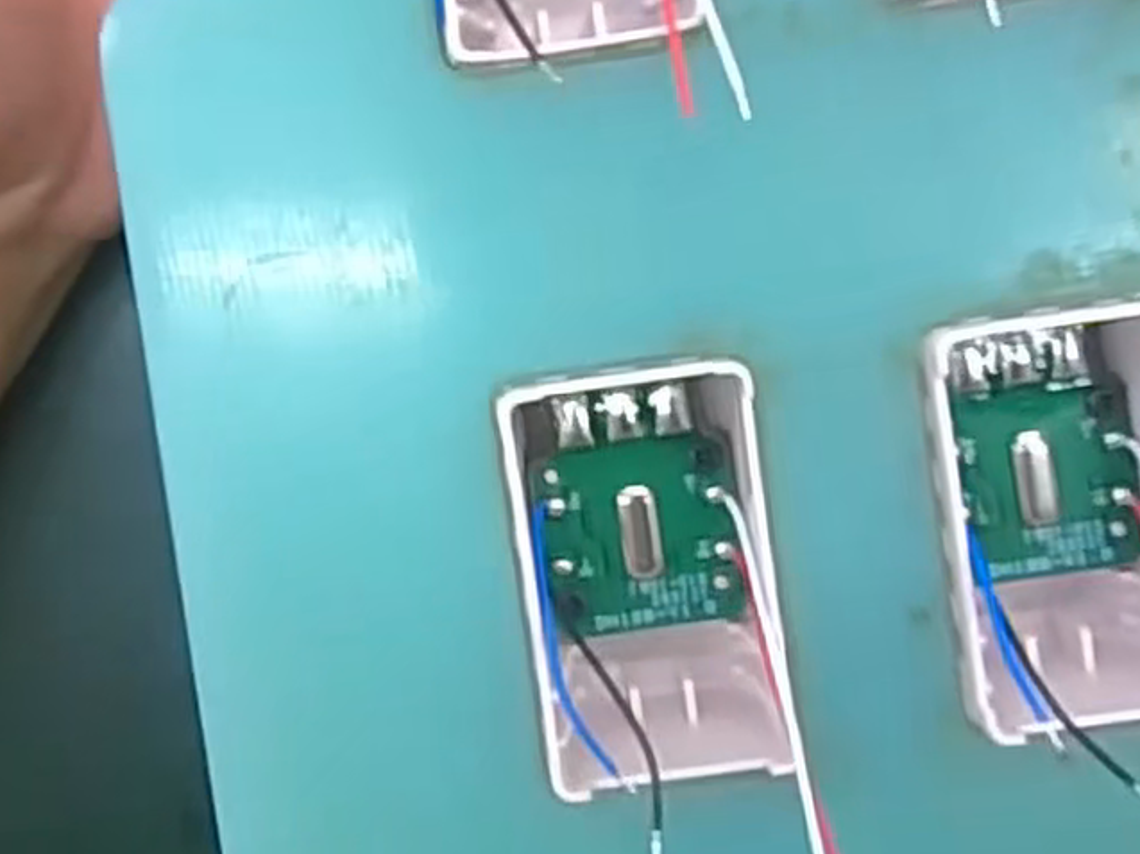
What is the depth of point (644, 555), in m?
0.091
